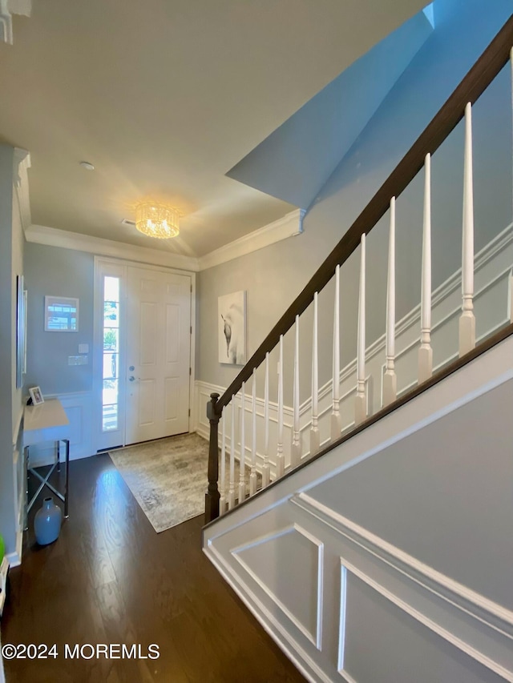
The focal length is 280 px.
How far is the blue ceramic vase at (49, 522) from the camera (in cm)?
193.1
